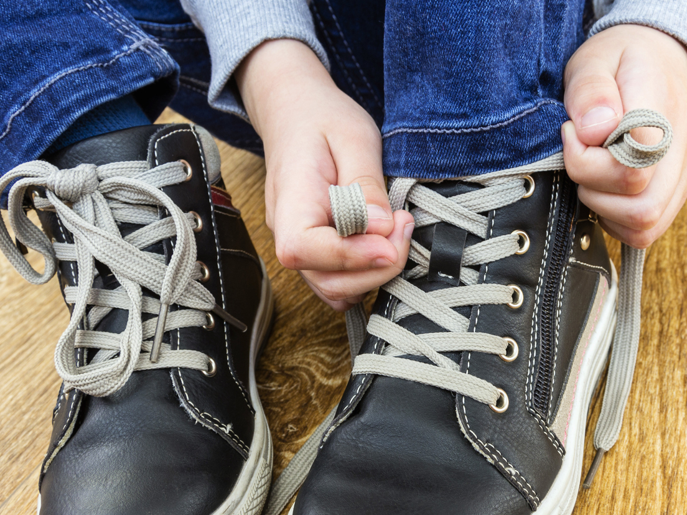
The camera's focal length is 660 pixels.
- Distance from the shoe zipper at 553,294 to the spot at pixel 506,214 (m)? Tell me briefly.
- Looks like 0.034 m.
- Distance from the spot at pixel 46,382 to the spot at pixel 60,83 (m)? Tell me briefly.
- Looks like 0.139 m.
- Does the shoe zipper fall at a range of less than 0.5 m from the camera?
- Yes.
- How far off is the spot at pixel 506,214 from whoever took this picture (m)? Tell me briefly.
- The camera is 0.229 m from the spot at pixel 506,214.
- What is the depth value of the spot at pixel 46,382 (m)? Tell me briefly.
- Depth: 0.299 m.
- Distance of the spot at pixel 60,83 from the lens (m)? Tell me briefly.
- Roughly 0.237 m from the viewpoint.
